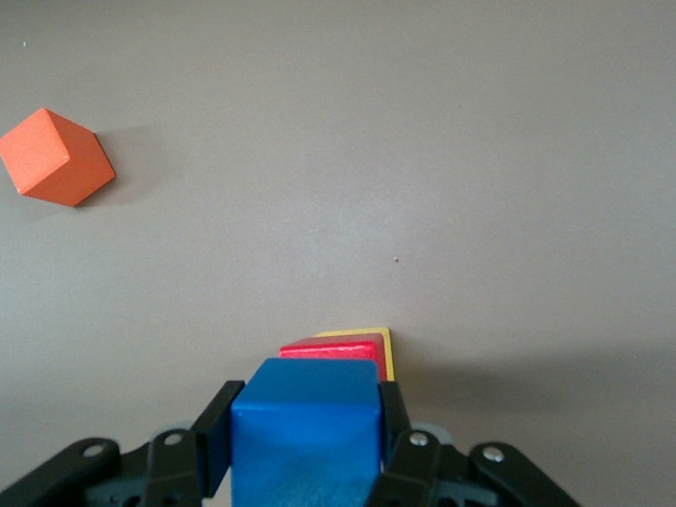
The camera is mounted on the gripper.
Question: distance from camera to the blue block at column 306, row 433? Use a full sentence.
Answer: The blue block at column 306, row 433 sits 13.8 centimetres from the camera.

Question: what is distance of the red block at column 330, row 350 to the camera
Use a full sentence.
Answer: Judging by eye, the red block at column 330, row 350 is 20.0 centimetres from the camera.

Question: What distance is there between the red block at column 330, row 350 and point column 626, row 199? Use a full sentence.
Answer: Taking depth into account, the red block at column 330, row 350 and point column 626, row 199 are 22.5 centimetres apart.

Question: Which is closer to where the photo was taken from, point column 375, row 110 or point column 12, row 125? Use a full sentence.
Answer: In this photo, of point column 375, row 110 and point column 12, row 125, the one closer to the camera is point column 375, row 110.

